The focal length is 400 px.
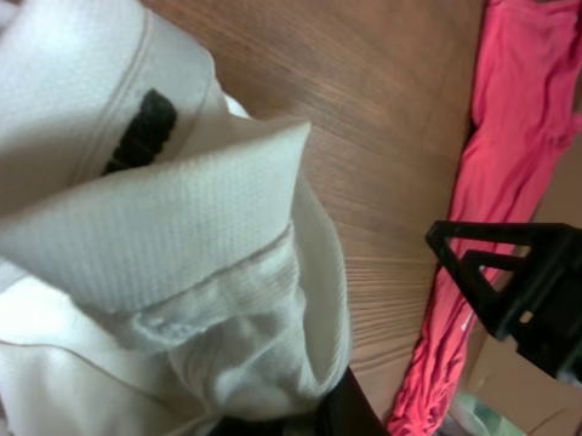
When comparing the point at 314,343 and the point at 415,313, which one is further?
the point at 415,313

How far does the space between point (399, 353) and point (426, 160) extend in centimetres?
25.6

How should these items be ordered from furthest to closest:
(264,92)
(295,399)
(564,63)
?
(564,63), (264,92), (295,399)

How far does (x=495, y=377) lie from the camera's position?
26.87 inches

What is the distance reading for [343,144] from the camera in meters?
0.306

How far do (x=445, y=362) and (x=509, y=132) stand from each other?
1.096ft

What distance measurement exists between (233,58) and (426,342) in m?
0.458

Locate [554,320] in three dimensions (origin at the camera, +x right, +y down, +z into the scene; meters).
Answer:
(0.120, 0.046, 0.172)

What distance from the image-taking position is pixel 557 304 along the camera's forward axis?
0.573 ft

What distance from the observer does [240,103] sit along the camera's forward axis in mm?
236

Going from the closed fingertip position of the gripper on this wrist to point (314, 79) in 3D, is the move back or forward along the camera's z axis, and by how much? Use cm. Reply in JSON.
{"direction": "forward", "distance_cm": 17.1}

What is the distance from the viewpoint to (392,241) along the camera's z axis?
0.399m

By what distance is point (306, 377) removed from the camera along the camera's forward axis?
0.232ft

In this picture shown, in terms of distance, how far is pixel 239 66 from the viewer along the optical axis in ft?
0.746

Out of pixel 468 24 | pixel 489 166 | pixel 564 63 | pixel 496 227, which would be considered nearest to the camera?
pixel 496 227

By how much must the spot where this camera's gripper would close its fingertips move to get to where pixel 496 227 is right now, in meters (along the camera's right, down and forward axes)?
(0.111, -0.029, 0.116)

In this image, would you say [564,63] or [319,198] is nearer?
[319,198]

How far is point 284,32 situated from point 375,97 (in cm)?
10.3

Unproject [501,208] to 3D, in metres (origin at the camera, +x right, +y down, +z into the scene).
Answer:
(0.297, -0.013, 0.541)

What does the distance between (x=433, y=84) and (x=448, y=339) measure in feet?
1.218

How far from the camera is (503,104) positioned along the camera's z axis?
0.456 meters

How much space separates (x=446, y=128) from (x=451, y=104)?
0.024 metres

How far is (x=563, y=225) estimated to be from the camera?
0.183 metres

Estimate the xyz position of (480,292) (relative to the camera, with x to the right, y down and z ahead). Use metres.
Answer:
(0.098, 0.039, 0.199)

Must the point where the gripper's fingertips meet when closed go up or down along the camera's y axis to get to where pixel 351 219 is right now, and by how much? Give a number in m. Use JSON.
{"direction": "up", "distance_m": 0.032}

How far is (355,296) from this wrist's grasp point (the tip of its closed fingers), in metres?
0.302

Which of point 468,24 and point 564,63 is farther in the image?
point 564,63
